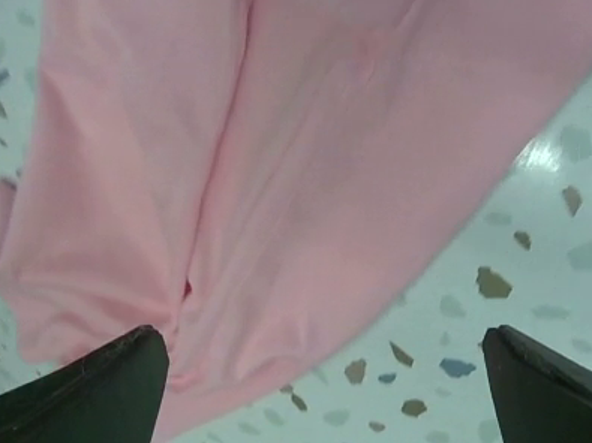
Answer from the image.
Measure the gap from the fingertips to the pink cloth at pixel (275, 124).

Distance from the fingertips to the pink cloth at pixel (275, 124): 163 mm.

